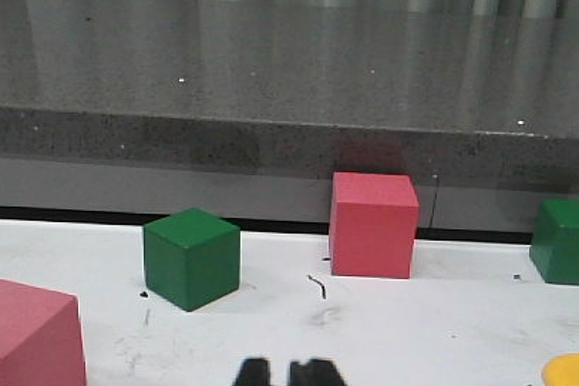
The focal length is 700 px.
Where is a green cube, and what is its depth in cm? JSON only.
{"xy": [191, 247], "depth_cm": 44.5}
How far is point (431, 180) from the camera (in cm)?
55.9
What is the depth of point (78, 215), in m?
0.585
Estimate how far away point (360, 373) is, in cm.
41.5
